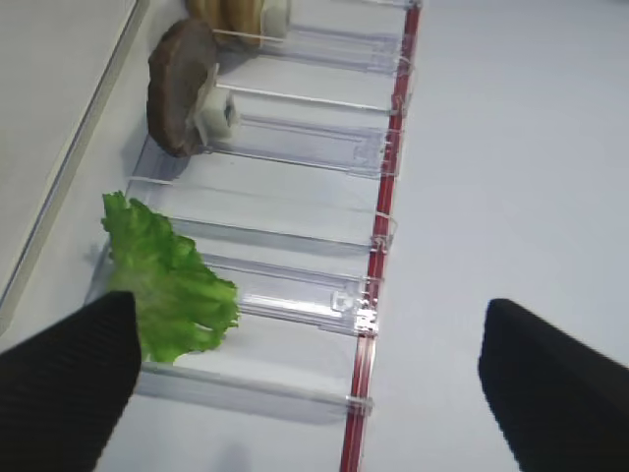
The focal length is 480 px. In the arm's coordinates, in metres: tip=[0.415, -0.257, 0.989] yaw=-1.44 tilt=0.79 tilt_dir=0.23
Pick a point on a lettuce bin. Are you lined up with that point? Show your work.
Lettuce bin: pixel (296, 296)
Where the gripper would land if lowered vertically: (341, 384)
Offset right in the image ≈ -0.029 m
Offset up in the image ≈ 0.055 m
Image right, in the arm's axes = (cos(yaw), sin(yaw)) = (cos(-1.44), sin(-1.44)) = (0.130, -0.991)
Image up, in the arm's axes = (-sin(yaw), cos(yaw)) = (0.991, 0.130)
Move = offset right × image right + offset up × image up = -0.029 × (0.130, -0.991) + 0.055 × (0.991, 0.130) = (0.051, 0.036) m
Target = tip + move = (0.415, -0.257) + (0.051, 0.036) = (0.466, -0.221) m
Distance to move = √(0.051² + 0.036²) = 0.062 m
Lined up (within 0.02 m)? 0.062 ≥ 0.02, so no
